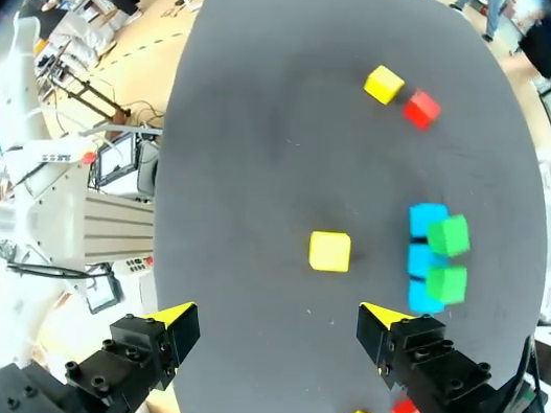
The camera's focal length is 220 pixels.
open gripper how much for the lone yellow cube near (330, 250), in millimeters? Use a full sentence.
The lone yellow cube near (330, 250) is approximately 35 mm in width.

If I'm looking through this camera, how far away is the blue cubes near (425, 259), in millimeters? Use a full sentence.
The distance between the lens and the blue cubes near (425, 259) is 179 mm.

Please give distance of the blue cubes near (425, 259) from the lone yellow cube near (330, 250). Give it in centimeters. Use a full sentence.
The lone yellow cube near (330, 250) lies at a distance from the blue cubes near (425, 259) of about 9.6 cm.

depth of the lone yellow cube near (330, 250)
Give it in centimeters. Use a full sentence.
The depth of the lone yellow cube near (330, 250) is 17.9 cm.

